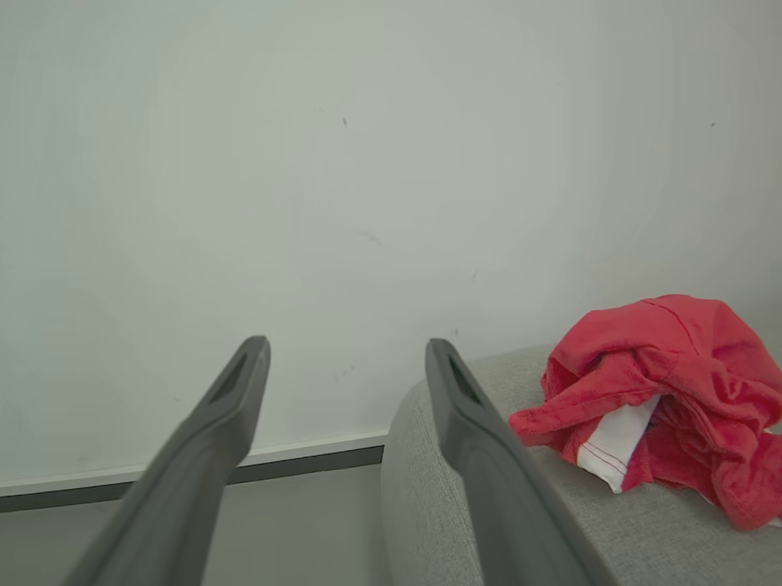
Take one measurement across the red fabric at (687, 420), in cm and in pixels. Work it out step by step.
True span ~ 11.1 cm
Edges: (659, 481), (736, 316)
Span in pixels = sqrt((736 - 659)**2 + (481 - 316)**2) = 182 px
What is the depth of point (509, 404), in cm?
33.5
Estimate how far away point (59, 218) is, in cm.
54.8
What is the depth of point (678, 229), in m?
0.622
